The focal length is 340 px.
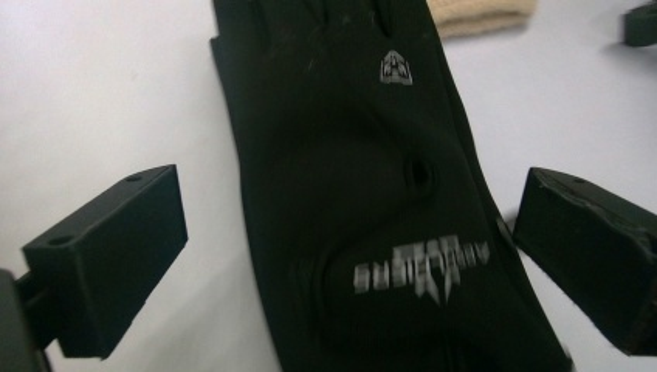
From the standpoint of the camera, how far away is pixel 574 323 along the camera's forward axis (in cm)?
13.3

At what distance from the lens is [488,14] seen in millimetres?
172

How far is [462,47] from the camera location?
0.597ft

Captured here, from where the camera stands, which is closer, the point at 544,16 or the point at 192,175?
the point at 192,175

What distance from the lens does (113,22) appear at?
179 millimetres

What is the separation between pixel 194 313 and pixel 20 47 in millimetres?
164

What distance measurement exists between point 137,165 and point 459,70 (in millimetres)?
165

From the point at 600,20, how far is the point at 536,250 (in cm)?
19.6

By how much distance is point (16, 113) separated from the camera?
156 millimetres

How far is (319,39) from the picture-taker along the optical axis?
0.13 m

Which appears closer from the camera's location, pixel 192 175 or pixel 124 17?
pixel 192 175

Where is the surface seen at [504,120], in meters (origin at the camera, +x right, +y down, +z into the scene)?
(0.088, -0.033, 0.167)

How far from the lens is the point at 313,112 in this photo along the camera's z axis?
0.383 feet

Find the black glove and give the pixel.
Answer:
(364,192)

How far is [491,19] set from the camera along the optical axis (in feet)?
0.57

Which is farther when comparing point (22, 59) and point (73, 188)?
point (22, 59)

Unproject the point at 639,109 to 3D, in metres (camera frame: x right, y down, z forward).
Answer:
(0.162, -0.040, 0.174)

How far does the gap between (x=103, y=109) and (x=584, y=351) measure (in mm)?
232
